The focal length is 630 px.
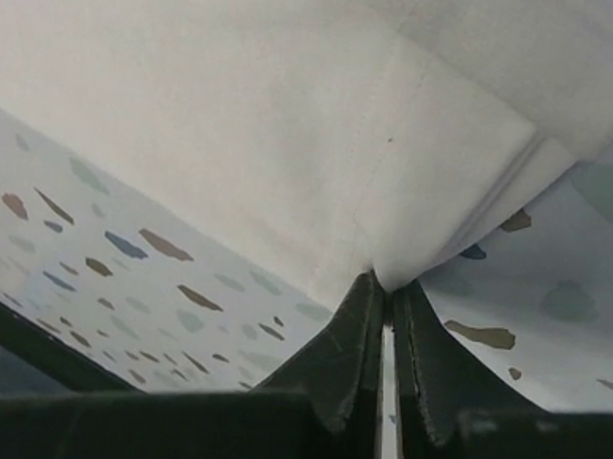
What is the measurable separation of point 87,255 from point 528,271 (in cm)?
19.5

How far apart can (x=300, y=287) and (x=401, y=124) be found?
2.76 inches

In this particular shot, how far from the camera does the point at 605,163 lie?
93mm

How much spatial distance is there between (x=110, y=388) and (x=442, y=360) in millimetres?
410

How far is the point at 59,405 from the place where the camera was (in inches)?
1.43

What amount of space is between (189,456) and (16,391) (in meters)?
0.745

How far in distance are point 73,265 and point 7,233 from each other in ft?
0.131

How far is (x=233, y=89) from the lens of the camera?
12.6cm

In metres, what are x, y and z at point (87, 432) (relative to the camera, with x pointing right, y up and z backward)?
(-0.011, -0.011, -0.035)

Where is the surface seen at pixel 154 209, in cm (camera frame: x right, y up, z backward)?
(-4.6, 0.6, -19.8)

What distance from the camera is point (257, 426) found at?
1.34 inches

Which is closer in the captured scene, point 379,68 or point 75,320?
point 379,68

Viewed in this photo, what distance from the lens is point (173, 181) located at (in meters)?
0.163

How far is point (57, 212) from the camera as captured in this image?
0.805ft

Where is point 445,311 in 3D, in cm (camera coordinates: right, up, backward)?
(3.5, -2.0, -15.3)

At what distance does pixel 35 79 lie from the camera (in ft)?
0.529

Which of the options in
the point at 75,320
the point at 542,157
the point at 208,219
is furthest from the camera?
the point at 75,320

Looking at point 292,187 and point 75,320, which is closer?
point 292,187

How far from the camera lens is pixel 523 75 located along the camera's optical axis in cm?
8.2

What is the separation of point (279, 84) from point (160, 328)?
0.655 feet

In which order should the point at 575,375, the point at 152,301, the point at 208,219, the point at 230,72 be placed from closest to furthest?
1. the point at 230,72
2. the point at 575,375
3. the point at 208,219
4. the point at 152,301

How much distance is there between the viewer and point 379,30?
0.319ft

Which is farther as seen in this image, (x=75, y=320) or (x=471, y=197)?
(x=75, y=320)
